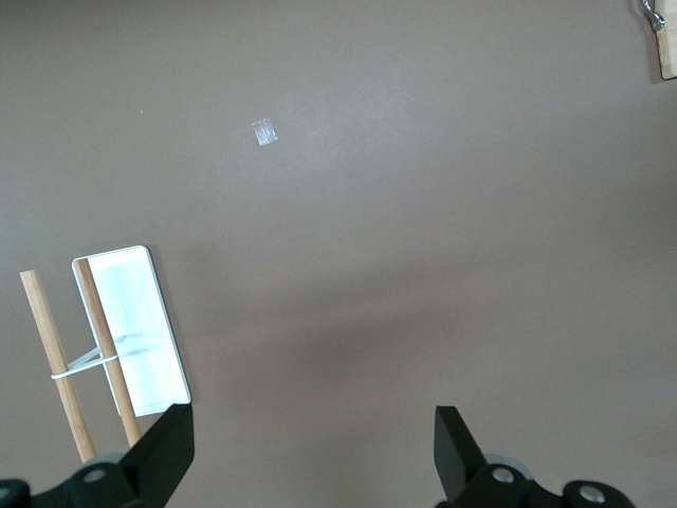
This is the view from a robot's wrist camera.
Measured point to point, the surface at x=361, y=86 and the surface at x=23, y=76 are 0.421 meters apart.
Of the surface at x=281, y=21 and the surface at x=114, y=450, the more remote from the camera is the surface at x=114, y=450.
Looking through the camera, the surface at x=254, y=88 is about 0.510 meters away.
